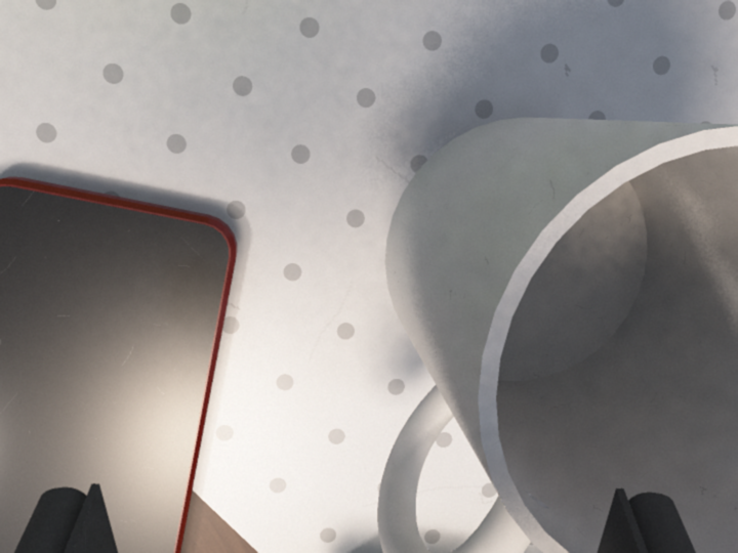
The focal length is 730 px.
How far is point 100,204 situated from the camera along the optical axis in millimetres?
199

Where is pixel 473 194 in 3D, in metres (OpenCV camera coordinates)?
(0.022, -0.018, 0.155)

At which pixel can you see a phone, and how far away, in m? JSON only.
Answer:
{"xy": [107, 354], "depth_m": 0.208}

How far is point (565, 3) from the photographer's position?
21.0 cm

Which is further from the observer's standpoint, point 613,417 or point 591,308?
point 591,308

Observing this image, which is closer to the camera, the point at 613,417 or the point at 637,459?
the point at 637,459

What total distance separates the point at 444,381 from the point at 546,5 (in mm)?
123

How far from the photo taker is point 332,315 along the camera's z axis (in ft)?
0.729

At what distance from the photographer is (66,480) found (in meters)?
0.215

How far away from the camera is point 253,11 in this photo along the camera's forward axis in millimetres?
200

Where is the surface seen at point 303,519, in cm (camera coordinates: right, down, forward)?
(-2.1, 7.9, 23.7)

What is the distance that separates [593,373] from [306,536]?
0.106 m

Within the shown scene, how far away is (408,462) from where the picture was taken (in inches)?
7.73

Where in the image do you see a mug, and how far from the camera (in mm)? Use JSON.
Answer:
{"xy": [580, 331], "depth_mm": 229}

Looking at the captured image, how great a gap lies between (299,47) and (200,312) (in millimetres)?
80

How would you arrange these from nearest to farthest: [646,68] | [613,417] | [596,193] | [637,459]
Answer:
1. [596,193]
2. [637,459]
3. [613,417]
4. [646,68]

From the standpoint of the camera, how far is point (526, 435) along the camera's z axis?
0.615 ft

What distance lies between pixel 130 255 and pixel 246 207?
3.5 centimetres

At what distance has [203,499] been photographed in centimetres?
23.1
